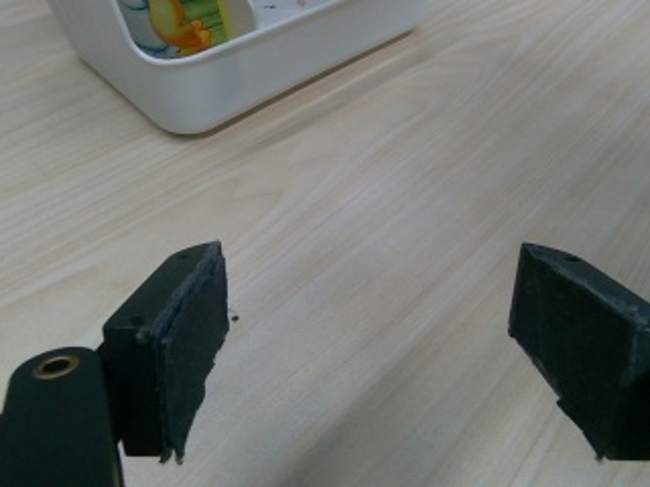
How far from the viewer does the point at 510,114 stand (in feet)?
0.879

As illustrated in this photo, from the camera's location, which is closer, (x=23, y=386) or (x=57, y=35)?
(x=23, y=386)

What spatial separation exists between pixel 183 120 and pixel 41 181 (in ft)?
0.245

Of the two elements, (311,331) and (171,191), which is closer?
(311,331)

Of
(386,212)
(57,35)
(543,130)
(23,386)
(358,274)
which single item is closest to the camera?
(23,386)

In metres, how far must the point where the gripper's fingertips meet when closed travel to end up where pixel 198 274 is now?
0.046

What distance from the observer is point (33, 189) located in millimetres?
213

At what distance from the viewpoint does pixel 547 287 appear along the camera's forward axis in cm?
8.7

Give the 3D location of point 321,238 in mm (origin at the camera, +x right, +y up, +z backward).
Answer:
(-1, 2, -204)

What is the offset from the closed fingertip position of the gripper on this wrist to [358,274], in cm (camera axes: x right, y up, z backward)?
(0.4, -0.6, -8.0)

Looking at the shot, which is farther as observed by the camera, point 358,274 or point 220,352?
point 358,274

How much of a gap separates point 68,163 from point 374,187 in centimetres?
15.7

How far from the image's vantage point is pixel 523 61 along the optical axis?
1.002 ft

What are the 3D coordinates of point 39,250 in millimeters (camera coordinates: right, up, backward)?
(-124, -3, -193)

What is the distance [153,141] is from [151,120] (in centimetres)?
1.7

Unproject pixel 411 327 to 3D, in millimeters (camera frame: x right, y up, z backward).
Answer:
(35, -34, -180)

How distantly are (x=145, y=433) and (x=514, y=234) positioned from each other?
189mm

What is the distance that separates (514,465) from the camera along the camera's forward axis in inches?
5.91

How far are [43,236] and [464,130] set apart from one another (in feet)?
0.736

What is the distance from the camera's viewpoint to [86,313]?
17.6cm

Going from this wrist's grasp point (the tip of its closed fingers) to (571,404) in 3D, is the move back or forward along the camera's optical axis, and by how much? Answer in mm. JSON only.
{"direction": "back", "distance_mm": 32}

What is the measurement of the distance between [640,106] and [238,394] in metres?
0.303

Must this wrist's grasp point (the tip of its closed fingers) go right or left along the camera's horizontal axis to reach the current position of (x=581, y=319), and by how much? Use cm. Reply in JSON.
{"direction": "right", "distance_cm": 3.5}

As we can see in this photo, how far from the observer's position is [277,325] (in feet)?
0.581

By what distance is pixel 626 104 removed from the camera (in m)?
0.281

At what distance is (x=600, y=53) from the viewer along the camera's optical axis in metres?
0.319

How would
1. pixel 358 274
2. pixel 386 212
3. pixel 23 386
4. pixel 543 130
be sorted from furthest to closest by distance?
pixel 543 130
pixel 386 212
pixel 358 274
pixel 23 386
